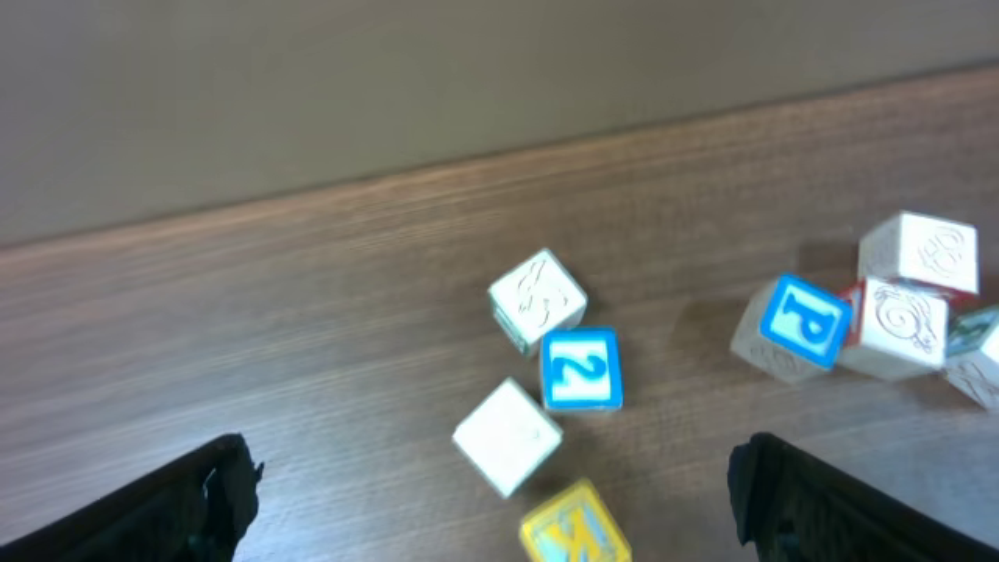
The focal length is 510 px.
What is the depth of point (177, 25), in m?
0.180
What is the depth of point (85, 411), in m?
0.238
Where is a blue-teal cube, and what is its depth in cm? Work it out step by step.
Pixel: (581, 364)
Edge pixels: (578, 328), (583, 409)
Span in pixels = √((583 - 578)² + (409 - 328)²) = 81 px
Physical span ≈ 3.2 cm
Depth = focal length · physical span / span in pixels = 510 · 3.2 / 81 = 20.1 cm
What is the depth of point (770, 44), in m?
0.245
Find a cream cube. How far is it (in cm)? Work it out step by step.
Pixel: (536, 295)
Edge pixels: (515, 269), (555, 329)
Span in pixels = √((555 - 515)² + (329 - 269)²) = 72 px
Physical span ≈ 3.1 cm
Depth = focal length · physical span / span in pixels = 510 · 3.1 / 72 = 22.0 cm
